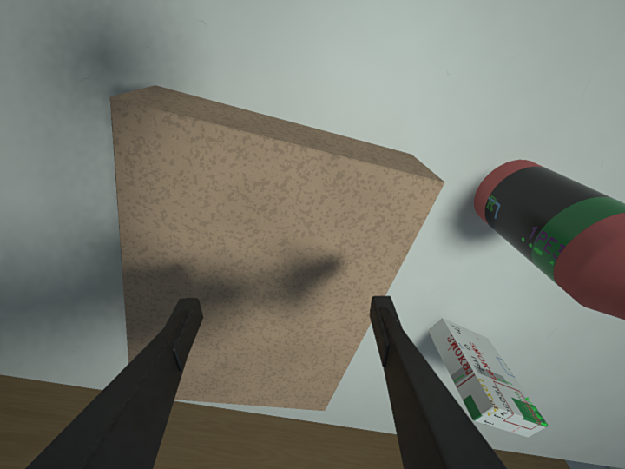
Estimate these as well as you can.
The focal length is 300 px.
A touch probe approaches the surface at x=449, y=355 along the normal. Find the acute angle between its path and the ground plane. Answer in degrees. approximately 0°
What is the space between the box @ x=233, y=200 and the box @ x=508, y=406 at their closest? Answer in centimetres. approximately 9.7 centimetres
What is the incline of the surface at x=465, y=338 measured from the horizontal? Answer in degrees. approximately 90°
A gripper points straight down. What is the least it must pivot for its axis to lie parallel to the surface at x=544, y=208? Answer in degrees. approximately 0°
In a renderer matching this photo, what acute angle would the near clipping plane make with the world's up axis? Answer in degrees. approximately 58°
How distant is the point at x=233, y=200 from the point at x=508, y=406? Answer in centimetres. approximately 26.2 centimetres
